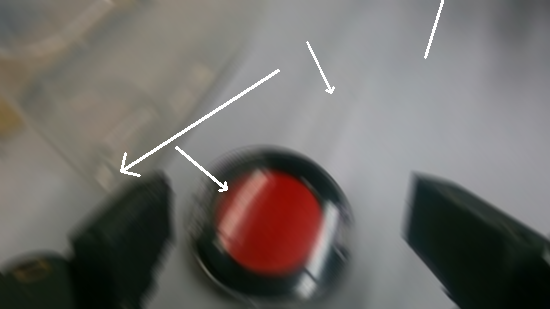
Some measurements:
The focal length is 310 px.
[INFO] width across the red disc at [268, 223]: 40 mm
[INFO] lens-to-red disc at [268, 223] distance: 121 mm
